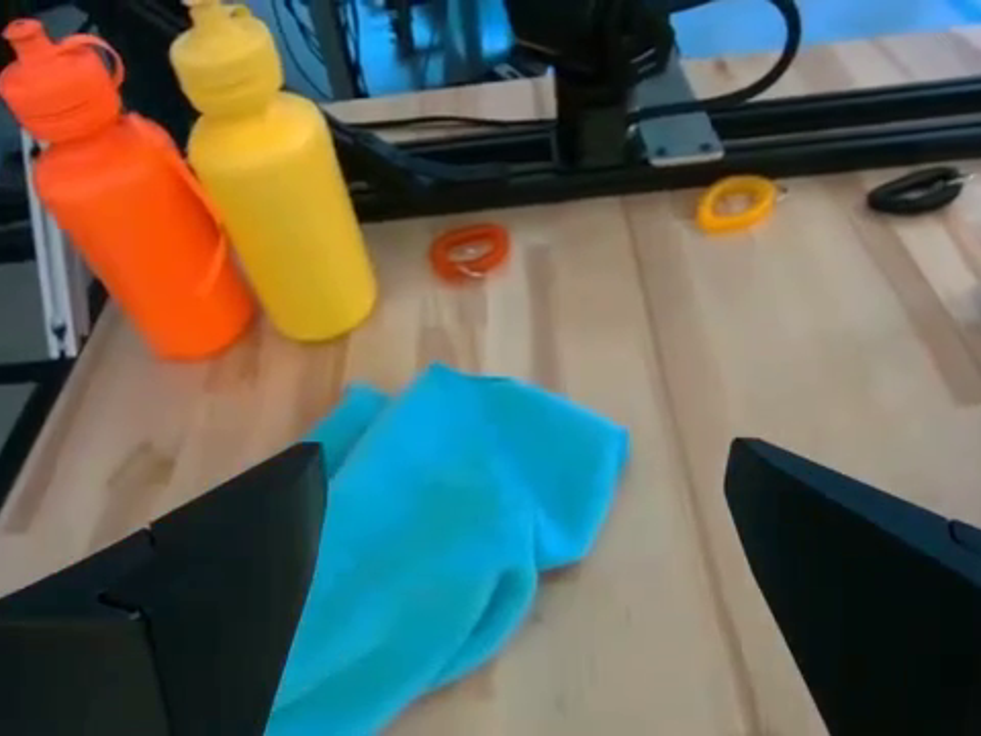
The gripper is lined up with the orange bottle at x=121, y=195 once it moves 19.1 cm left and 1.8 cm up.
Relative to the jaws and in their own frame, the yellow bottle at x=262, y=154 is 11.7 cm left, 3.7 cm up and 24.4 cm forward.
Looking down the gripper's axis, the fingertips are behind the orange bottle at x=121, y=195 by 24.5 cm.
Along the gripper's pointing direction, the teal cloth at x=475, y=467 lies ahead of the fingertips by 17.0 cm.
To line up with the teal cloth at x=475, y=467, the gripper must shift left.
